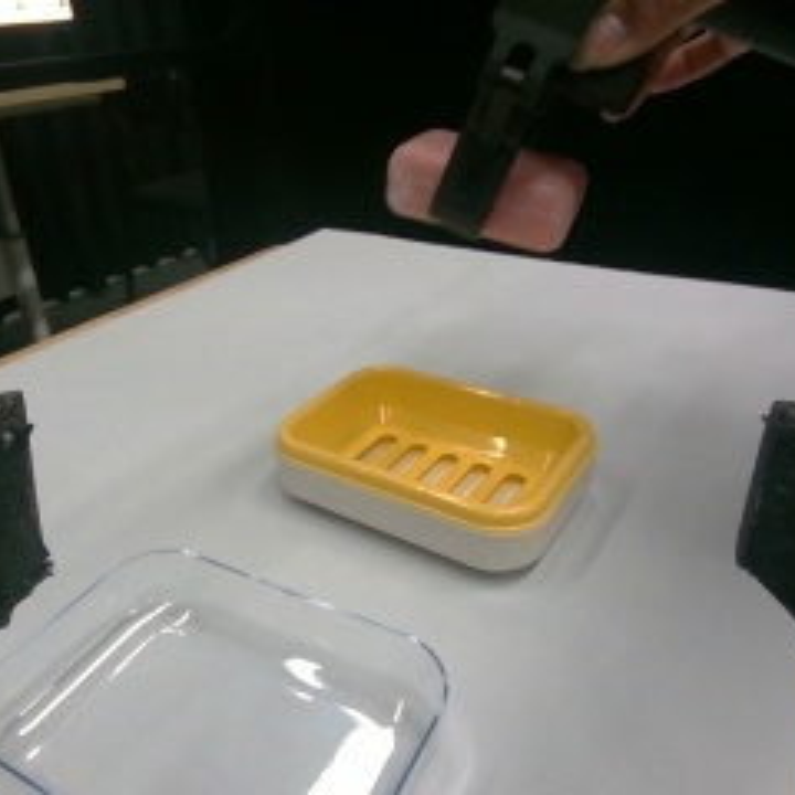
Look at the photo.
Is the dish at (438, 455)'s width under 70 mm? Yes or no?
No.
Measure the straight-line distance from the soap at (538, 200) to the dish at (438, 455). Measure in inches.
It's about 5.2 in.
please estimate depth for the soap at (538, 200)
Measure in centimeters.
Maybe 28.4 cm.
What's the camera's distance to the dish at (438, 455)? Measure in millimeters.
The dish at (438, 455) sits about 356 mm away.
